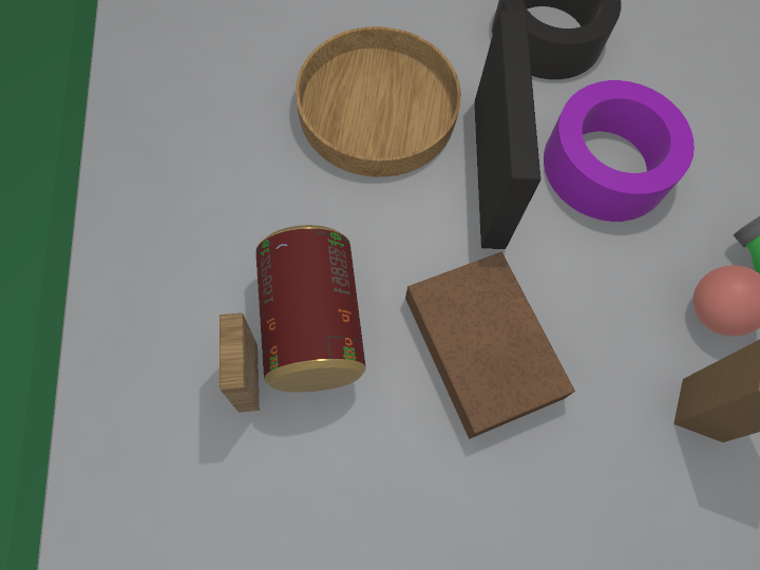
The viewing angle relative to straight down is 23 degrees.
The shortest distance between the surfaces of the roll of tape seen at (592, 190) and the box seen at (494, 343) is 9.2 centimeters.
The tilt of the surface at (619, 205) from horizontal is 90 degrees.
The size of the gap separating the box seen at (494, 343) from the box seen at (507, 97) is 1.5 centimeters.
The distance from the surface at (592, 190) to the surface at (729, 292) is 13.2 centimeters.
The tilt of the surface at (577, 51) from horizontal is 90 degrees.
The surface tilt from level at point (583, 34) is 0 degrees.
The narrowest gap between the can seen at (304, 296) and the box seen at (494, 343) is 4.2 centimeters.
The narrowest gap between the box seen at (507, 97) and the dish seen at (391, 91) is 1.7 centimeters.
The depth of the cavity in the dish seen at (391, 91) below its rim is 2.4 centimeters.
